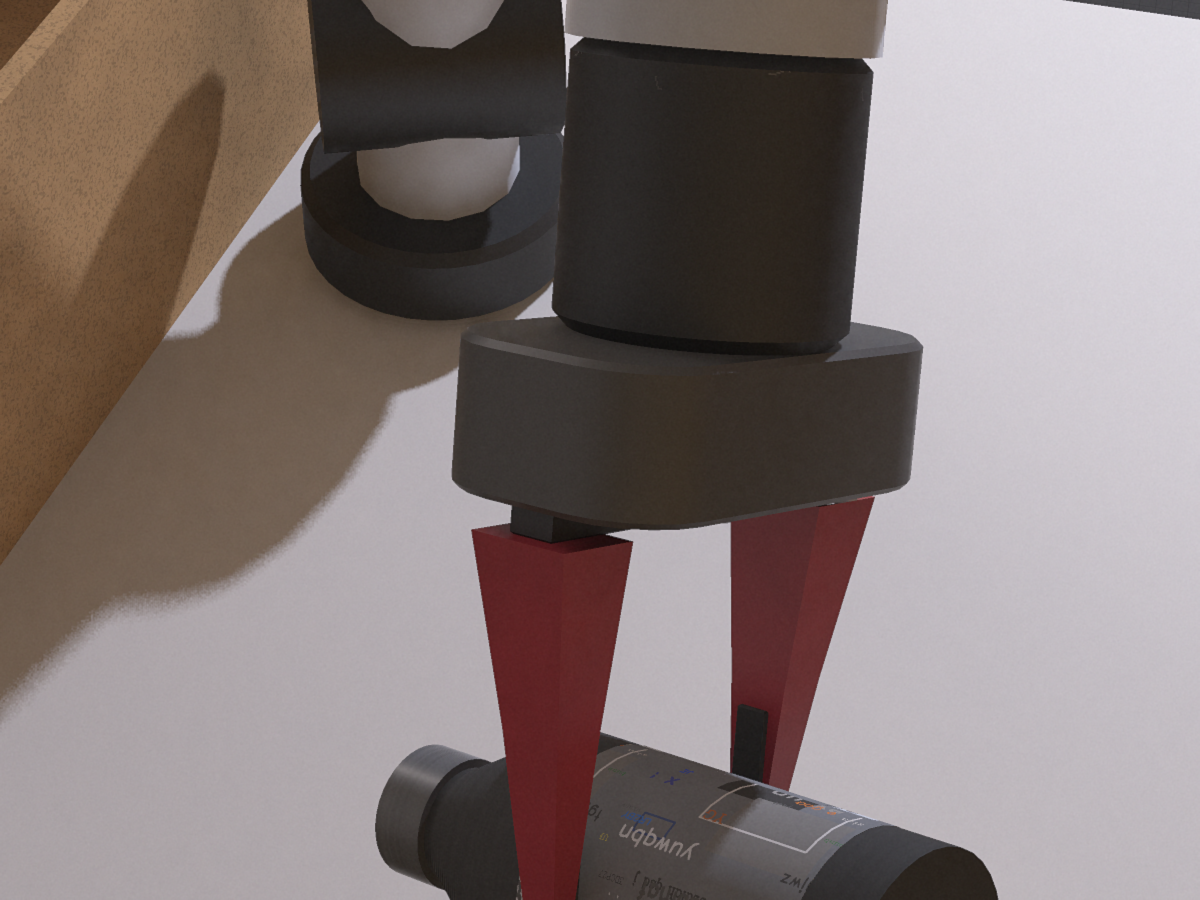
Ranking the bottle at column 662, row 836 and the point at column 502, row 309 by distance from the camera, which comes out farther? point at column 502, row 309
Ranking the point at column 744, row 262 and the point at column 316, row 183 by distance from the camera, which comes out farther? point at column 316, row 183
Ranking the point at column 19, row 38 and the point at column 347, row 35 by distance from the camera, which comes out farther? point at column 19, row 38
